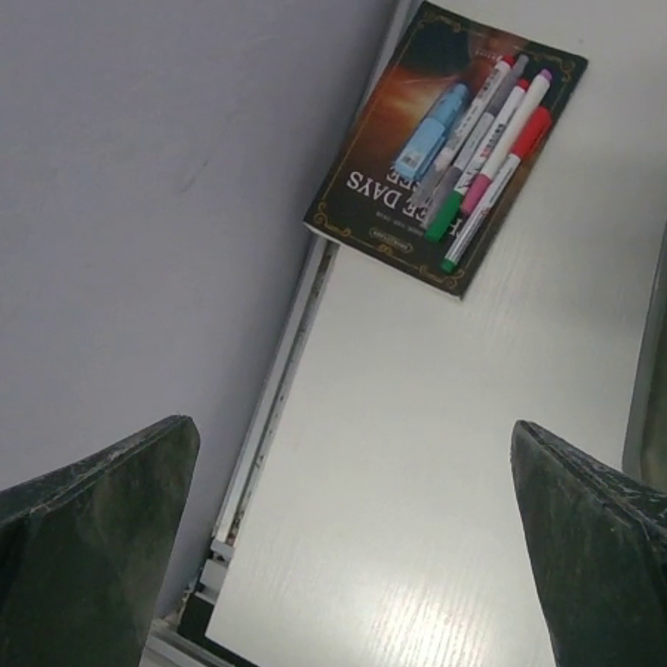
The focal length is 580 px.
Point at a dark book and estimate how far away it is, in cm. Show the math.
Pixel: (368, 206)
Edges: (381, 260), (504, 31)
Apparent span = sqrt((504 - 381)^2 + (260 - 31)^2) = 260 px
True span ≈ 21.0 cm
Depth = focal length * true span / apparent span = 580 * 21.0 / 260 = 46.8 cm
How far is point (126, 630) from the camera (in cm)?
9.1
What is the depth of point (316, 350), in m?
0.48
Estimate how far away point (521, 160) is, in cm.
44.0
